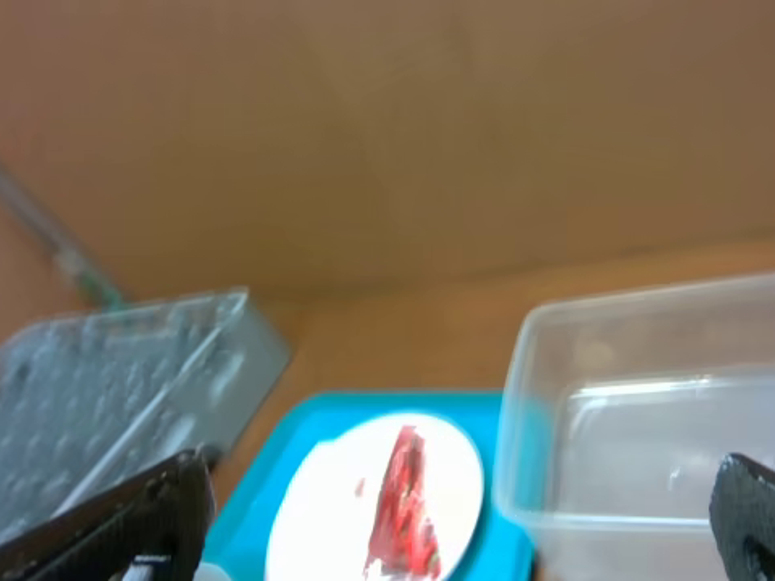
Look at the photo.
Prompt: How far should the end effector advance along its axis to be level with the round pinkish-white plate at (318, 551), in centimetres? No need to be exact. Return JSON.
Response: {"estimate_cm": 23}

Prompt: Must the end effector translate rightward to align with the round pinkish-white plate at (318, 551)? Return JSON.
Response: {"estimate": false}

